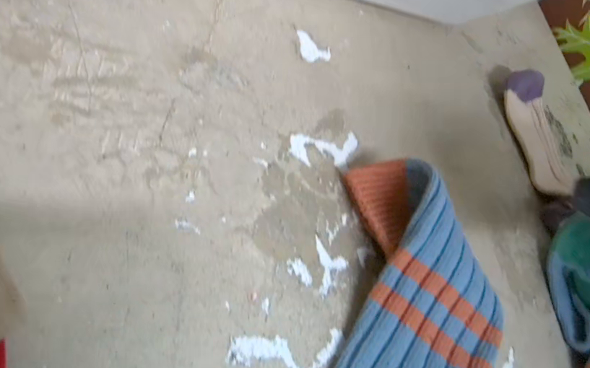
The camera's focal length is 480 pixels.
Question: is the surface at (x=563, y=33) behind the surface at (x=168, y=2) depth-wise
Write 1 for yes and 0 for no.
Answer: 1

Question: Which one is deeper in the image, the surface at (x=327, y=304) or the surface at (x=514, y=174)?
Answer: the surface at (x=514, y=174)

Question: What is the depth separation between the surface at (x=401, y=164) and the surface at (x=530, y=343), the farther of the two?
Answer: 3.2 inches

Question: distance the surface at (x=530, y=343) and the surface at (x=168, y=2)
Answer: 12.5 inches

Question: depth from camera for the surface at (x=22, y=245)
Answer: 5.7 inches

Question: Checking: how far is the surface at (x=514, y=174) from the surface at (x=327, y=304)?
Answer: 11.2 inches

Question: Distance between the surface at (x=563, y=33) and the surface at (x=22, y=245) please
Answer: 33.4 inches

